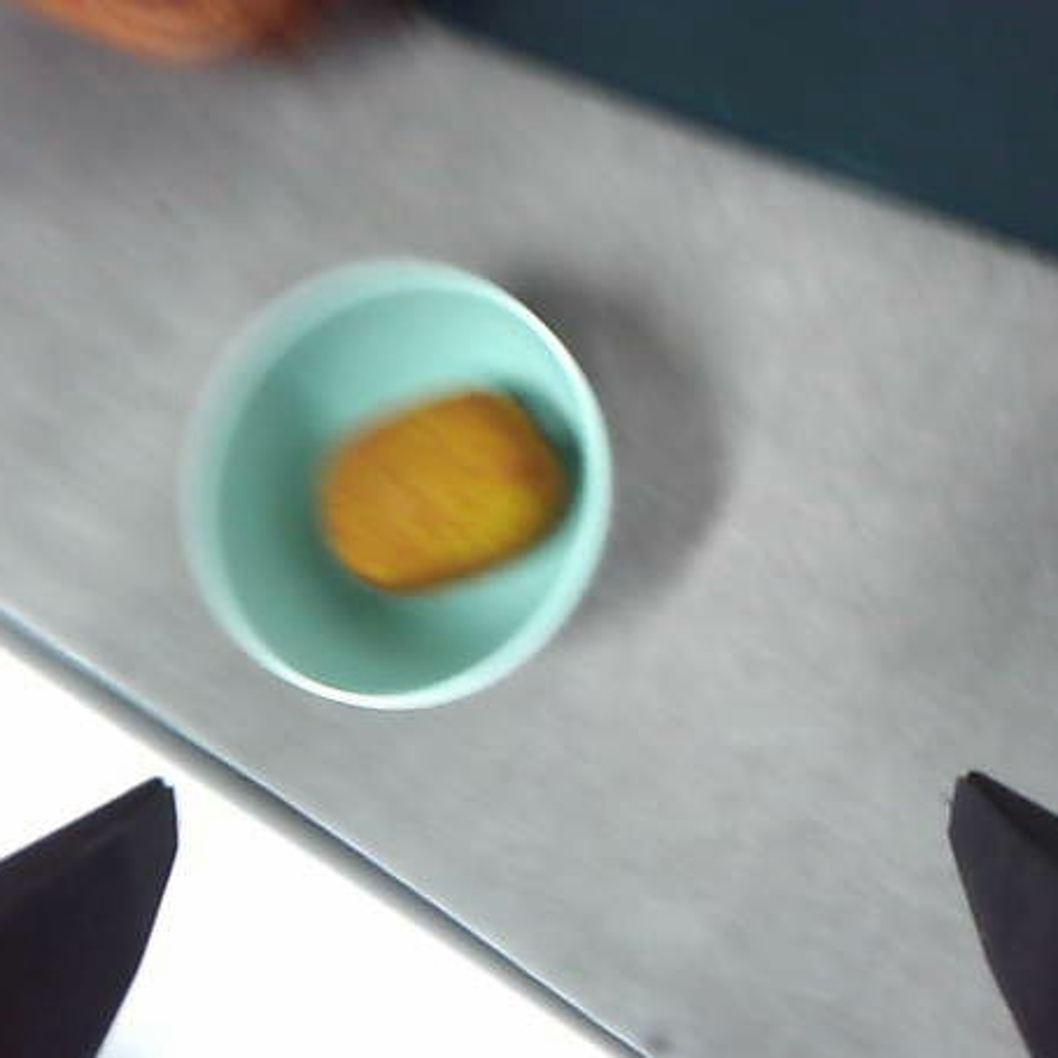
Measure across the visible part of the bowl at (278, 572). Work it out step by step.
Real size ~ 12.1 cm
Edges: (397, 262), (397, 707)
Size in the image = 707 - 262 = 445 px
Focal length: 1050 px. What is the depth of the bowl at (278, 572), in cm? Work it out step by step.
Depth = focal length * real size / size in the image = 1050 * 12.1 / 445 = 28.6 cm
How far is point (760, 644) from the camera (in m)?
0.305
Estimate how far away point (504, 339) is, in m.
0.297
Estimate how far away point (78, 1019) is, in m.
0.103
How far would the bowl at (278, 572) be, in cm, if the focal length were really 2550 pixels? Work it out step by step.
Depth = focal length * real size / size in the image = 2550 * 12.1 / 445 = 69.3 cm
